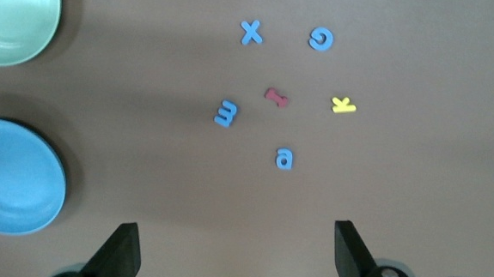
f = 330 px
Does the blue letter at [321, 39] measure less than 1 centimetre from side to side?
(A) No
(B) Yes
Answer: A
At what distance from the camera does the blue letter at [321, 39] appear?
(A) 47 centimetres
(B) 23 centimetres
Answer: A
